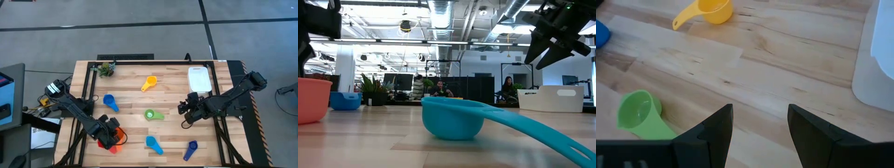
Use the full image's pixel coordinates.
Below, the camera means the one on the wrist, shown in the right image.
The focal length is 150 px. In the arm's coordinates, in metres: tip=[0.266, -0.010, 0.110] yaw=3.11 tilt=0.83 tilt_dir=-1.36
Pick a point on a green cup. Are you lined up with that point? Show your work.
Green cup: pixel (638, 112)
Where the gripper would land if lowered vertically: (776, 134)
Offset right in the image: about -0.240 m
Offset up in the image: about 0.043 m
Image right, in the arm's axes = (cos(yaw), sin(yaw)) = (cos(3.11), sin(3.11)) = (-1.000, 0.032)
Image up, in the arm's axes = (-sin(yaw), cos(yaw)) = (-0.032, -1.000)
Move = offset right * image right + offset up * image up = -0.240 * (-1.000, 0.032) + 0.043 * (-0.032, -1.000) = (0.239, -0.051) m
New position = tip + move = (0.266, -0.010) + (0.239, -0.051) = (0.505, -0.061) m
Distance to move = sqrt(0.239^2 + (-0.051)^2) = 0.244 m
Lined up (within 0.02 m)? 0.244 >= 0.02, so no
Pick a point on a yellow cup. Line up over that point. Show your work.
Yellow cup: pixel (708, 11)
Where the gripper would land if lowered vertically: (776, 134)
Offset right in the image: about -0.121 m
Offset up in the image: about 0.251 m
Image right, in the arm's axes = (cos(yaw), sin(yaw)) = (cos(3.11), sin(3.11)) = (-1.000, 0.032)
Image up, in the arm's axes = (-sin(yaw), cos(yaw)) = (-0.032, -1.000)
Move = offset right * image right + offset up * image up = -0.121 * (-1.000, 0.032) + 0.251 * (-0.032, -1.000) = (0.113, -0.255) m
New position = tip + move = (0.266, -0.010) + (0.113, -0.255) = (0.379, -0.265) m
Distance to move = sqrt(0.113^2 + (-0.255)^2) = 0.279 m
Already lined up (within 0.02 m)? 0.279 >= 0.02, so no
